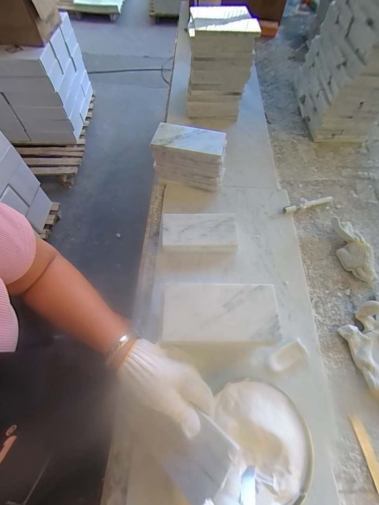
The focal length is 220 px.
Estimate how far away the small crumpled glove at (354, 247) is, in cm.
46.5
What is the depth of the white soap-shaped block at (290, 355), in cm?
36.9
